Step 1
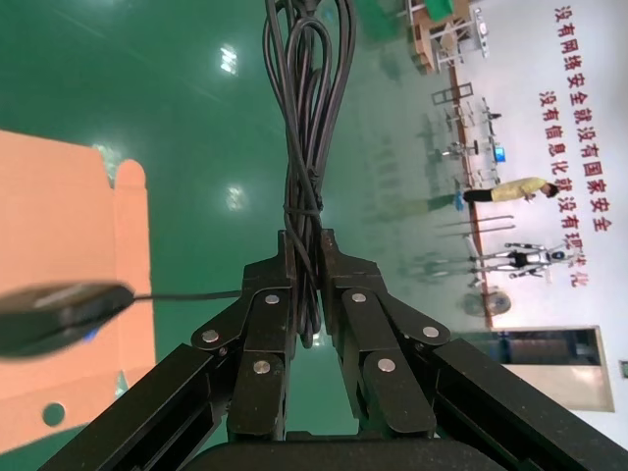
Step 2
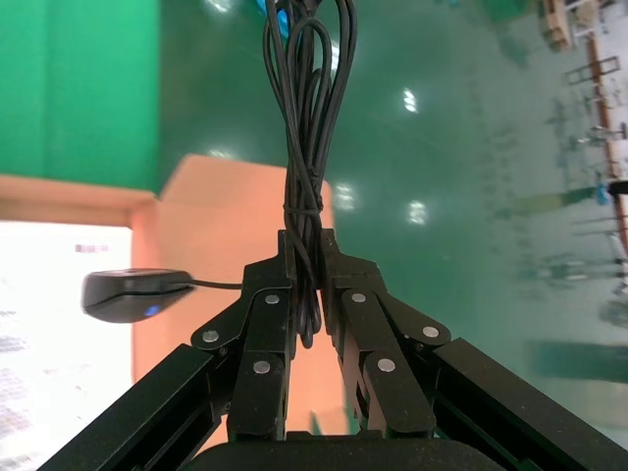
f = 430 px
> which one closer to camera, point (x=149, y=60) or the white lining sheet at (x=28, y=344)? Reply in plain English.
The white lining sheet at (x=28, y=344), I think.
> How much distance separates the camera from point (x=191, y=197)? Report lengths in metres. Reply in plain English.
Maybe 0.39 meters.
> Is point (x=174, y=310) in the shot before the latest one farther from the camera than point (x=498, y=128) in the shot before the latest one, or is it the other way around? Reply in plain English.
Point (x=498, y=128) in the shot before the latest one, I'd say.
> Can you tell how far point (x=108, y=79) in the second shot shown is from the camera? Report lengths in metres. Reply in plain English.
The camera is 0.43 meters from point (x=108, y=79) in the second shot shown.
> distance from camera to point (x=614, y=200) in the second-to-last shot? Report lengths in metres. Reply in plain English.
About 5.20 meters.
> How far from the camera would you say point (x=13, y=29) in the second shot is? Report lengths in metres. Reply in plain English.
Its depth is about 0.37 meters.
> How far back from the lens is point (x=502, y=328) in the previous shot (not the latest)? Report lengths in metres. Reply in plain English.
Roughly 5.82 meters from the viewpoint.
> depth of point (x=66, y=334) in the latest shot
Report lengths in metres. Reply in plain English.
Approximately 0.35 meters.
